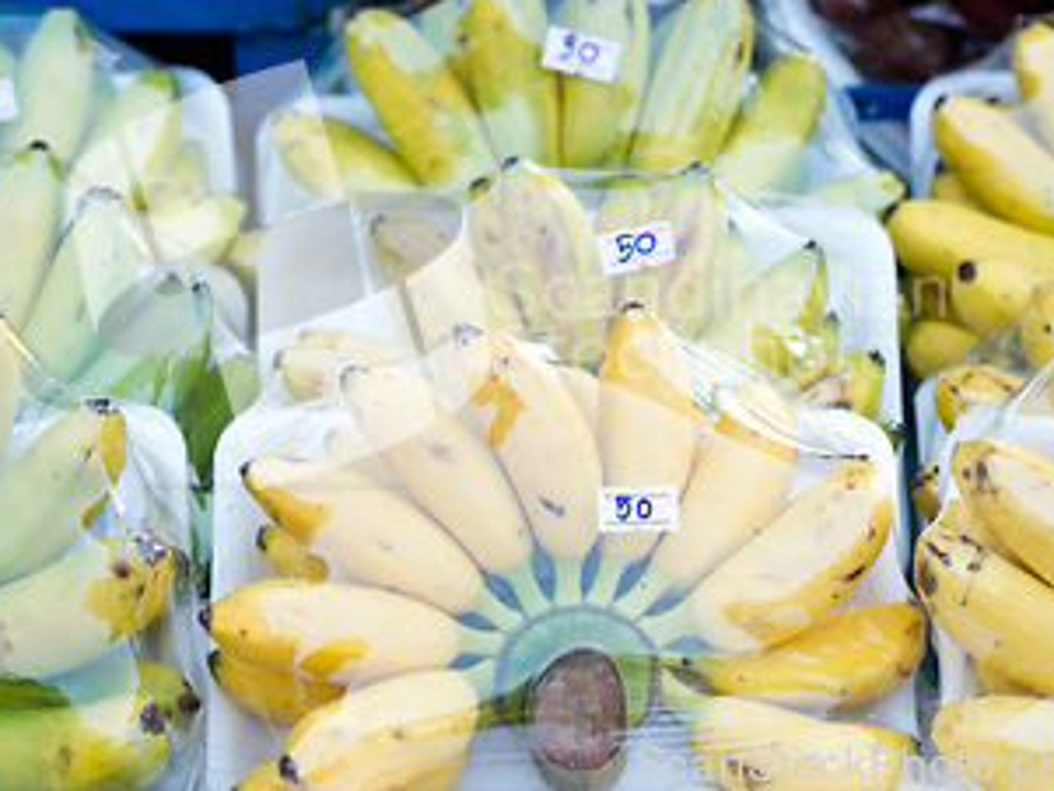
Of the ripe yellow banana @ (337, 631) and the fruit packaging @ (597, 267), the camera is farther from the fruit packaging.
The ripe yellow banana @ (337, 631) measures 31 mm across.
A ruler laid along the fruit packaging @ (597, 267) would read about 246 mm.
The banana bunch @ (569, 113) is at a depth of 883 mm.
